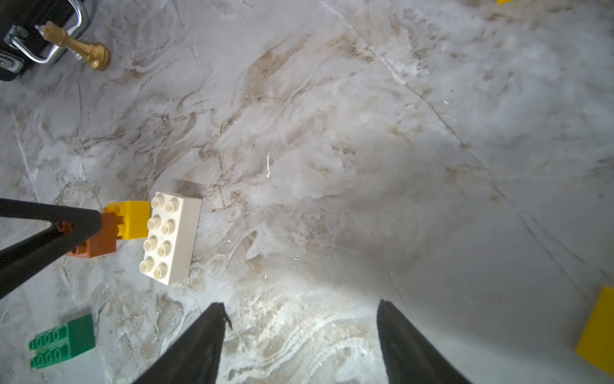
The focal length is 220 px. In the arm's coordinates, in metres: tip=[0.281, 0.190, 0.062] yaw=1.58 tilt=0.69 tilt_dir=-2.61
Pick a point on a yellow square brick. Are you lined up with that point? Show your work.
Yellow square brick: at (133, 213)
Spot straight below the gripper: (331, 283)
Offset right in the image ≈ -0.173 m
Offset up in the image ≈ 0.041 m
Image right, in the arm's axes = (cos(yaw), sin(yaw)) = (cos(1.58), sin(1.58)) = (-0.009, 1.000)
Image up, in the arm's axes = (-sin(yaw), cos(yaw)) = (-1.000, -0.009)
Move = offset right × image right + offset up × image up = -0.173 × (-0.009, 1.000) + 0.041 × (-1.000, -0.009) = (-0.039, -0.173) m
Goal = tip + move = (0.281, 0.190) + (-0.039, -0.173) = (0.242, 0.017) m
Distance to move = √((-0.039)² + (-0.173)²) = 0.177 m
Lined up (within 0.02 m)? 0.177 ≥ 0.02, so no
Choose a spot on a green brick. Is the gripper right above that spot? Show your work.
Green brick: at (67, 340)
Spot straight below the gripper: (331, 283)
Offset right in the image ≈ -0.253 m
Offset up in the image ≈ -0.072 m
Image right, in the arm's axes = (cos(yaw), sin(yaw)) = (cos(1.58), sin(1.58)) = (-0.009, 1.000)
Image up, in the arm's axes = (-sin(yaw), cos(yaw)) = (-1.000, -0.009)
Move = offset right × image right + offset up × image up = -0.253 × (-0.009, 1.000) + (-0.072) × (-1.000, -0.009) = (0.074, -0.252) m
Goal = tip + move = (0.281, 0.190) + (0.074, -0.252) = (0.355, -0.062) m
Distance to move = √(0.074² + (-0.252)²) = 0.263 m
Lined up (within 0.02 m)? 0.263 ≥ 0.02, so no
